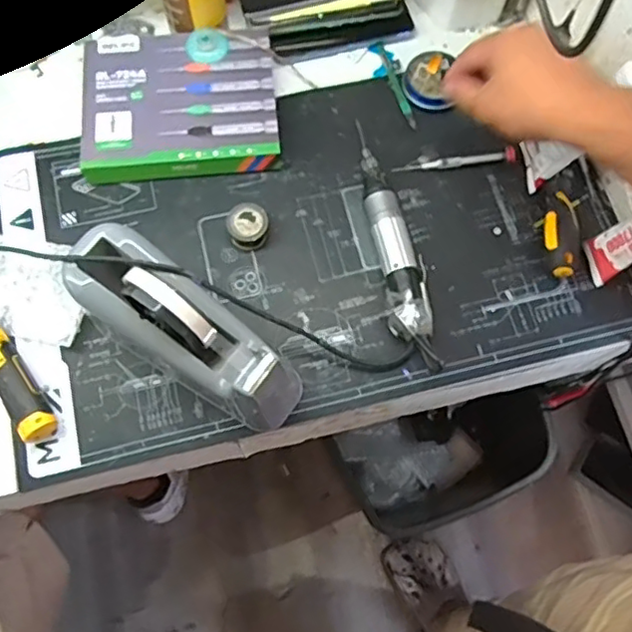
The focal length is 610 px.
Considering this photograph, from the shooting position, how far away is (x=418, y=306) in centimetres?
53.4

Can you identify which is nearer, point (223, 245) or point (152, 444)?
point (152, 444)

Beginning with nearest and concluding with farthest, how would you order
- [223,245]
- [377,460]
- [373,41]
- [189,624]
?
[223,245] < [373,41] < [377,460] < [189,624]

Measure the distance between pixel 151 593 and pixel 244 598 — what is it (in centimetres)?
18.3

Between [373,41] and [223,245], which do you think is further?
[373,41]

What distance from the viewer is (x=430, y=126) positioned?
620mm

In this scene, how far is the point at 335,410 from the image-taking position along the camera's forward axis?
0.54 metres

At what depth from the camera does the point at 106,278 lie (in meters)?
0.47

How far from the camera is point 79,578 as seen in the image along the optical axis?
3.836 feet

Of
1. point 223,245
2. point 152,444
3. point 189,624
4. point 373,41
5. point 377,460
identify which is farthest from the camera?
point 189,624

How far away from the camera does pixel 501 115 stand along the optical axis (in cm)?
45.1

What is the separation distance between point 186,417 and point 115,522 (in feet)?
2.65

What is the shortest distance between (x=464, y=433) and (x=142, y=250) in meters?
0.71

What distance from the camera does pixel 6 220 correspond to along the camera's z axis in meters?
0.58

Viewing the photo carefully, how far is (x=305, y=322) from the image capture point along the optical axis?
1.830 ft

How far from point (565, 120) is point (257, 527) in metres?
1.04

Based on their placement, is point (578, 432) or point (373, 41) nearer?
point (373, 41)

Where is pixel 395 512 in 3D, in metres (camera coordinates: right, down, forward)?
(0.134, 0.333, 1.025)

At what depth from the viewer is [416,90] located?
0.62 metres

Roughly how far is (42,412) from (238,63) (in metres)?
0.38

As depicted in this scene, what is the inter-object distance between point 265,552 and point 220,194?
87.4 cm

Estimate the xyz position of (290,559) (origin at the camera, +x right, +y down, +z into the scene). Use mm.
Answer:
(-52, 495, 1230)

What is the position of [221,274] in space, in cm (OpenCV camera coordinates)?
(-8.9, -3.9, 57.1)
